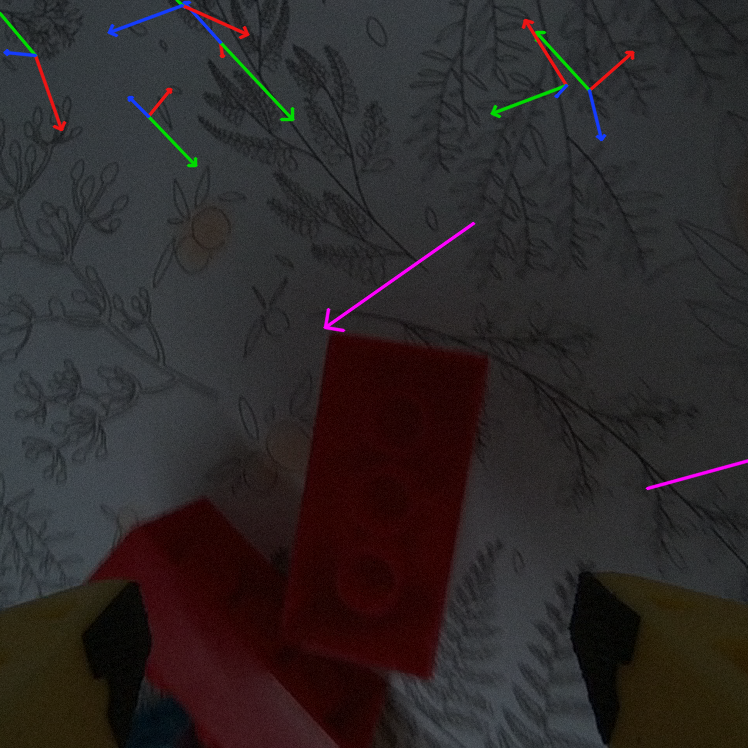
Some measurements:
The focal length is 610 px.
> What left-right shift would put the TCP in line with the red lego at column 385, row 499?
Right: 0.2 in.
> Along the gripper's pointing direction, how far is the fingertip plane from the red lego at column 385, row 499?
1.1 in.
